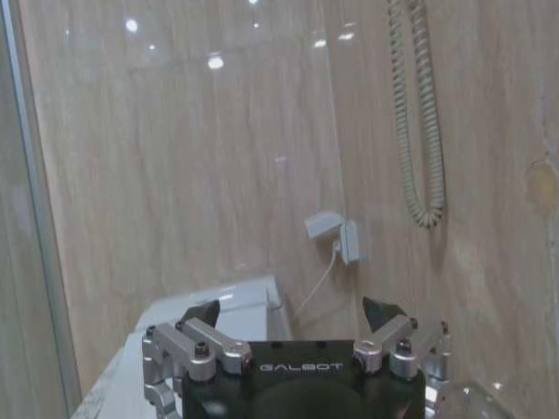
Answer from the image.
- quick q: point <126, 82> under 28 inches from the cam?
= no
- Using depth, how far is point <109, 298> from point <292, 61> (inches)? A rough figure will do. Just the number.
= 35
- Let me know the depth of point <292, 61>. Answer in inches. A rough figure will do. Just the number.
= 42
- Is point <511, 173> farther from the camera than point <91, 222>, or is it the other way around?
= point <91, 222>
